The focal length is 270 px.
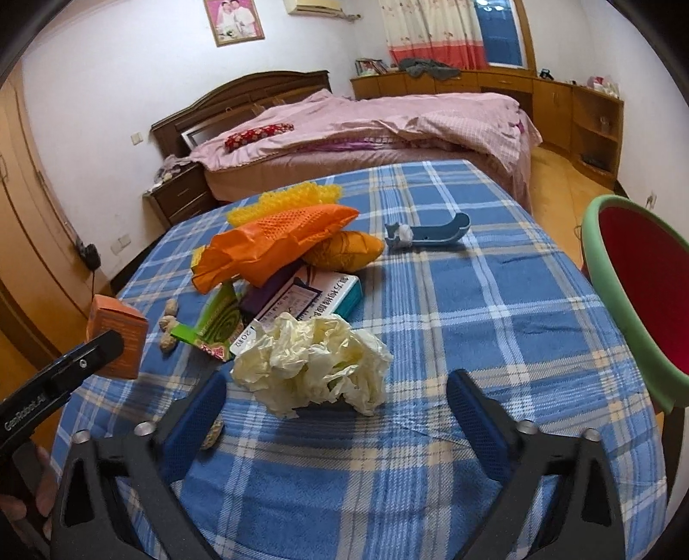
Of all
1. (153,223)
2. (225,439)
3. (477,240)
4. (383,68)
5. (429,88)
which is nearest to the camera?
(225,439)

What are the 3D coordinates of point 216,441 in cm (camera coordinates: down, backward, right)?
(9.0, -13.4, -7.4)

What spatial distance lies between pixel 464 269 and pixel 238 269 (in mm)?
161

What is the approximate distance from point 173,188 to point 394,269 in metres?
1.824

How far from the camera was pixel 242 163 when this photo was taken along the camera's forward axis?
4.128 feet

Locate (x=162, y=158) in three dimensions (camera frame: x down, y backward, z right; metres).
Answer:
(-1.058, -1.529, -1.363)

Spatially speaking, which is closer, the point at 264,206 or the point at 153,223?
the point at 264,206

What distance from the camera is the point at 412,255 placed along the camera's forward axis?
0.691ft

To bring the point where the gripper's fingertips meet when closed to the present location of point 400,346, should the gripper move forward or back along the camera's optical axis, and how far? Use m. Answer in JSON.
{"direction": "forward", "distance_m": 0.025}

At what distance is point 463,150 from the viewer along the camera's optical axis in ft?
2.067

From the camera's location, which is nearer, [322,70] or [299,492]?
[299,492]

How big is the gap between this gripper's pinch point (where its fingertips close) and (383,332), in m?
0.046

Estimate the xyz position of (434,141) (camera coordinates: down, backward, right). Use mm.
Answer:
(-467, -677, 293)

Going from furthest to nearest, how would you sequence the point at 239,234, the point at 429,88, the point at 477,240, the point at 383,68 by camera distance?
1. the point at 383,68
2. the point at 429,88
3. the point at 477,240
4. the point at 239,234

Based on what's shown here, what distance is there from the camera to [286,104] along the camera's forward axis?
2.069 meters

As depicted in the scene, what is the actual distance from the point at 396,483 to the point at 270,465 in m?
0.066

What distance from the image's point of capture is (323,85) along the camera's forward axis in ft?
7.696

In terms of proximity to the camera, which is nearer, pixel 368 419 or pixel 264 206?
pixel 368 419

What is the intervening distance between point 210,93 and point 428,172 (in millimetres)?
2273

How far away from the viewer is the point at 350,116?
1219 mm

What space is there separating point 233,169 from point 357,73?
9.196 ft

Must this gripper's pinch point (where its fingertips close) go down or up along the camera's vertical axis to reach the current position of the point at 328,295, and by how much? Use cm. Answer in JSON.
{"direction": "up", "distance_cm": 3.6}

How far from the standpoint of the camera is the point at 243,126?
170.6cm

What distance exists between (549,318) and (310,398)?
6.14 inches

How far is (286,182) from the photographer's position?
1.138m

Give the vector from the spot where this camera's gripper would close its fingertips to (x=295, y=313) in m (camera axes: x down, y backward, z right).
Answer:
(-0.025, -0.039, -0.028)

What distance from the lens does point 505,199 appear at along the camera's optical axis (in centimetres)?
24.3
